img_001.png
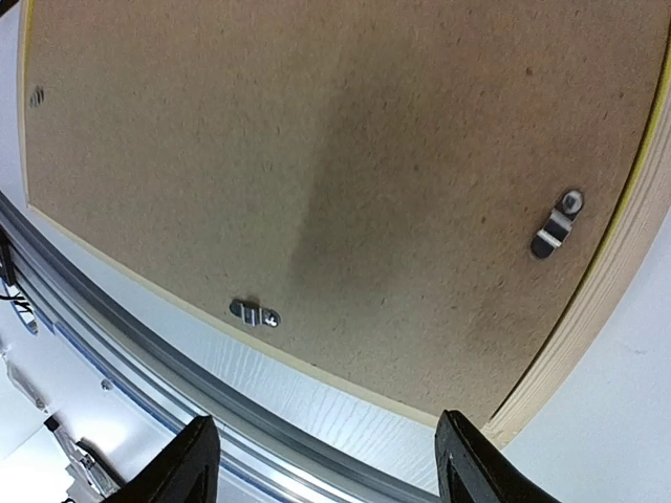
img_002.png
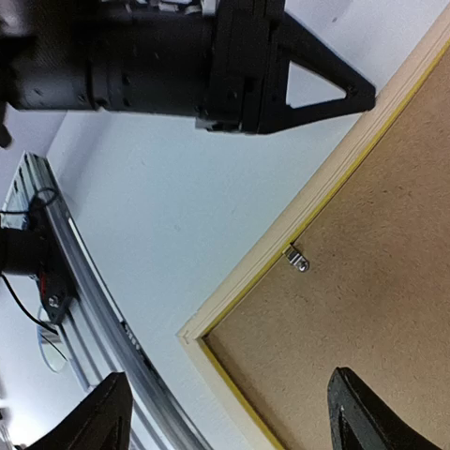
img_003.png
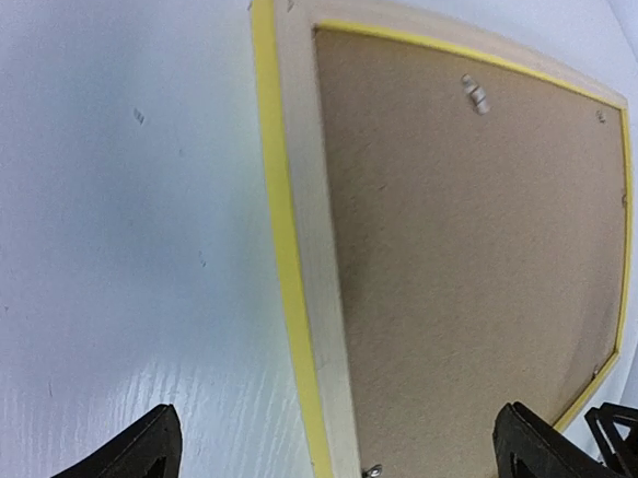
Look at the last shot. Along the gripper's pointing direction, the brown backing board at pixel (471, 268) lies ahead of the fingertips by 0.114 m.
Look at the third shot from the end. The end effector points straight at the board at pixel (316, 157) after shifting 0.003 m to the left and 0.065 m up.
